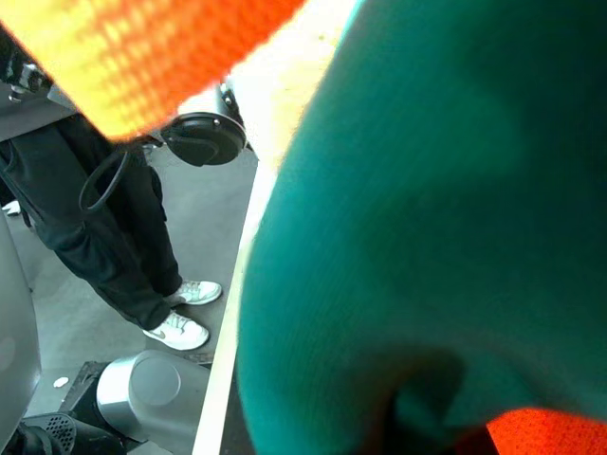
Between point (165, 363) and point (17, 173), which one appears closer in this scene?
point (165, 363)

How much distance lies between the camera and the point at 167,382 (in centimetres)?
38.7

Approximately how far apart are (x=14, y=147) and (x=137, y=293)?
46.7 cm

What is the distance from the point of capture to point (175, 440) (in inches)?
15.25

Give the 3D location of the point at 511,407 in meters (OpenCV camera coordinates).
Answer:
(0.038, 0.032, 0.067)

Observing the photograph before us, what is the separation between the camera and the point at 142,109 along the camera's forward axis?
0.064 m

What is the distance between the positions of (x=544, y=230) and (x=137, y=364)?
40.0 centimetres

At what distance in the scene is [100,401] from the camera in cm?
34.8

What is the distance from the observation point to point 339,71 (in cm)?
4.9

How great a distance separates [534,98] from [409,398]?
5.1cm

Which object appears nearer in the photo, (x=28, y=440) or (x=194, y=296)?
(x=28, y=440)

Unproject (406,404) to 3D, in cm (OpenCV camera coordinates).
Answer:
(1.9, 3.1, 6.6)

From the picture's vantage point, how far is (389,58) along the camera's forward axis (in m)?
0.046

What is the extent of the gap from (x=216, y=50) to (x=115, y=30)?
0.61 inches

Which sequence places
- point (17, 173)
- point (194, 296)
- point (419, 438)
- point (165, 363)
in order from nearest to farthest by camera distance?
point (419, 438) → point (165, 363) → point (17, 173) → point (194, 296)

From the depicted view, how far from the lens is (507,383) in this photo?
64 mm

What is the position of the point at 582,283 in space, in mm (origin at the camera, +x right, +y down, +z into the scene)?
(42, 8, 54)

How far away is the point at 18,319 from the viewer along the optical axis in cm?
24.0

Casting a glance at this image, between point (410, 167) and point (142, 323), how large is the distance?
3.835ft

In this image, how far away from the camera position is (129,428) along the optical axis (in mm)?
349

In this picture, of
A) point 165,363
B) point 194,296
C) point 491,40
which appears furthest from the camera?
point 194,296

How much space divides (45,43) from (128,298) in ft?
3.509
